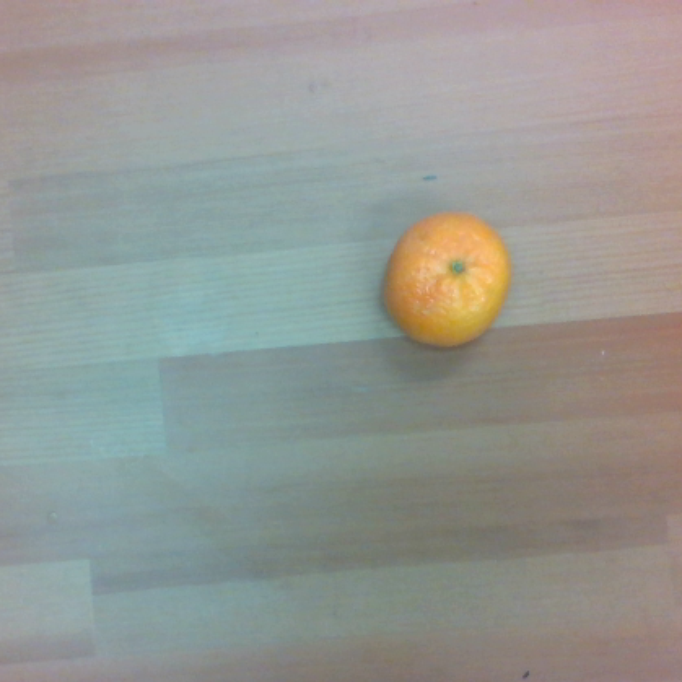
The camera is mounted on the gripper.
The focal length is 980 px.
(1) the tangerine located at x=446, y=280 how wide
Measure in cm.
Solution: ~5.0 cm
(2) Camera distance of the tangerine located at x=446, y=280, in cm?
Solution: ~39.3 cm
